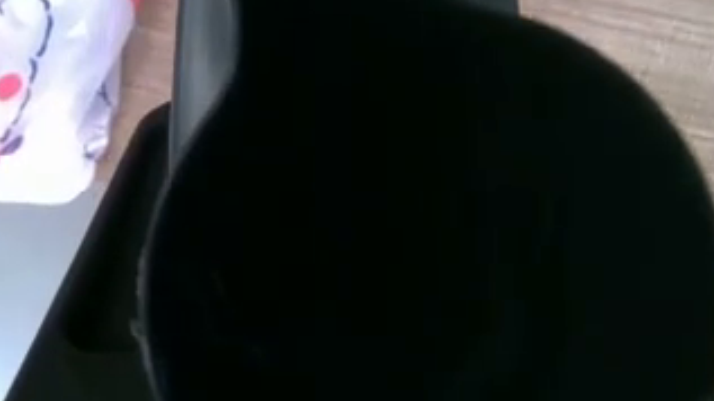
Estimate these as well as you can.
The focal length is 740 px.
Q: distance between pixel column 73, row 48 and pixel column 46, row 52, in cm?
1.3 cm.
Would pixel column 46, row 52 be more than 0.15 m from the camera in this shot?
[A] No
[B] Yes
[B]
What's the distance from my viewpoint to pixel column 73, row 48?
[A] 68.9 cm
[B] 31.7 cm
[B]
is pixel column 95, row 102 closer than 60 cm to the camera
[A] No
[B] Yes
[B]
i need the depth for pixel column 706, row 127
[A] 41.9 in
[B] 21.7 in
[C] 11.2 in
[C]
